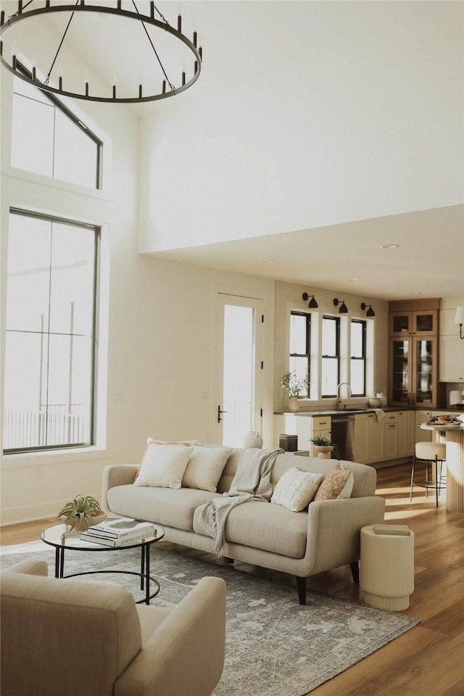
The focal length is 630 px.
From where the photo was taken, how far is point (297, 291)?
8602mm

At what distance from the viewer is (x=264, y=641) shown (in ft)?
10.4

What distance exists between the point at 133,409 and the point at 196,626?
452 centimetres

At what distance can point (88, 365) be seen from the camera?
20.6ft

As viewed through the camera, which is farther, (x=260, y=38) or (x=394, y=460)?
(x=394, y=460)

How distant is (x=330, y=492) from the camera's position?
3.99 meters

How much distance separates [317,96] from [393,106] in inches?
27.4

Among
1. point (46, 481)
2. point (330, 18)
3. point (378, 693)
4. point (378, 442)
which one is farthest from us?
point (378, 442)

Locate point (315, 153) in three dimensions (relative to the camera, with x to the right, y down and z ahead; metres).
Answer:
(0.67, -1.58, 5.10)

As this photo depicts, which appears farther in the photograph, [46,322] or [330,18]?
[46,322]

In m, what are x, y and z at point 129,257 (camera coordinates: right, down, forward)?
(-1.05, -0.94, 6.46)

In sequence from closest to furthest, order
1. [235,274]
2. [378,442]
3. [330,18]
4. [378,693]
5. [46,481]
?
[378,693], [330,18], [46,481], [235,274], [378,442]

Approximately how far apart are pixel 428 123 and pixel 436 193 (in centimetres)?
51

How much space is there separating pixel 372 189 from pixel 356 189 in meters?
0.14

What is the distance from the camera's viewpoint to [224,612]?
231 cm

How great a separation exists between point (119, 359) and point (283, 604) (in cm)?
331

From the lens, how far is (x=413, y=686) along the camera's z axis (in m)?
2.74

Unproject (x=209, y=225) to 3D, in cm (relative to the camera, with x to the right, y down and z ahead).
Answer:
(-21, -115, 589)

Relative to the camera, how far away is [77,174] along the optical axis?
20.3 feet

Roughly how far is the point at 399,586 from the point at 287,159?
3441 mm

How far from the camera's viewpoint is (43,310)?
5.84m

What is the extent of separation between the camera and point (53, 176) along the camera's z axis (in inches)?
233

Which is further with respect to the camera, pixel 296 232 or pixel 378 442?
pixel 378 442
